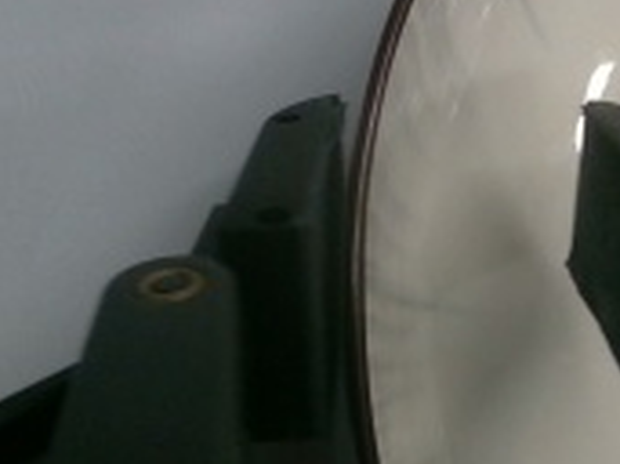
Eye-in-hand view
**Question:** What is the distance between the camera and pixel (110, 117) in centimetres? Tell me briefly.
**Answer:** The depth is 10.8 centimetres.

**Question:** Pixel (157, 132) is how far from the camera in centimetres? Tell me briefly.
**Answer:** Its depth is about 10.9 centimetres.

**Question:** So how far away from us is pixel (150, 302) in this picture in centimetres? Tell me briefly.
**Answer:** 6.8 centimetres from the camera.

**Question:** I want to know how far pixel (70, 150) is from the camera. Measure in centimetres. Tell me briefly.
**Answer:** Pixel (70, 150) sits about 10.6 centimetres away.

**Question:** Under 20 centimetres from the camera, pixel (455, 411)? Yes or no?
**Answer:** yes

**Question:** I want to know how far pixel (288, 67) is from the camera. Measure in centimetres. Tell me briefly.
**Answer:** Maybe 11.6 centimetres.

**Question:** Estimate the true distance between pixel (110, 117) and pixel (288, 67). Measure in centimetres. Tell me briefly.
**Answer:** Just about 2.6 centimetres.

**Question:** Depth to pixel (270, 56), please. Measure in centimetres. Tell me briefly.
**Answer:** Maybe 11.6 centimetres.

